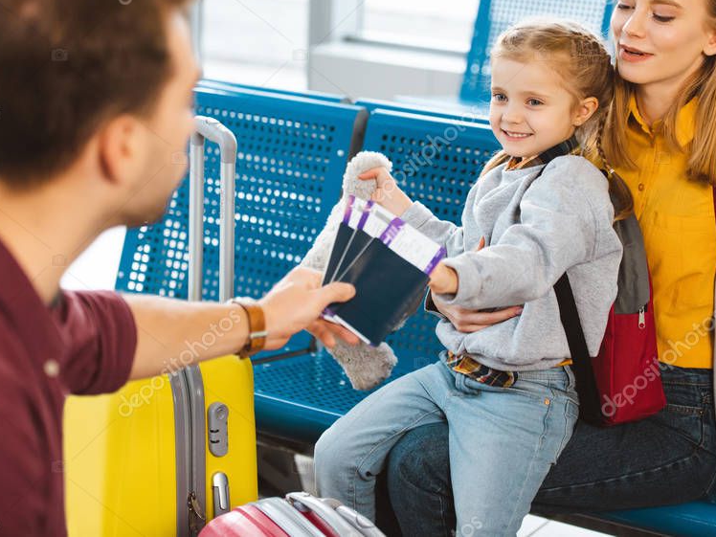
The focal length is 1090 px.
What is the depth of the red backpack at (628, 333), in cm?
198.9
